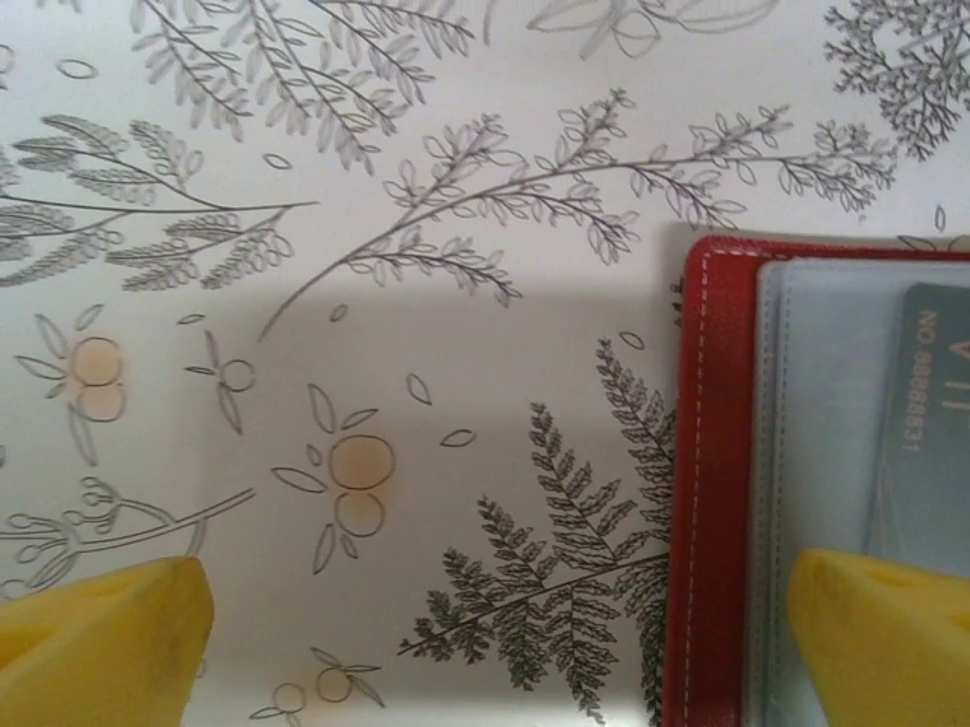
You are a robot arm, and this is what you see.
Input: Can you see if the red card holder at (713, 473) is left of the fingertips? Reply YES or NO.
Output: NO
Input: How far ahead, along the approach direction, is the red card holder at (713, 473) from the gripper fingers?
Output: 19mm
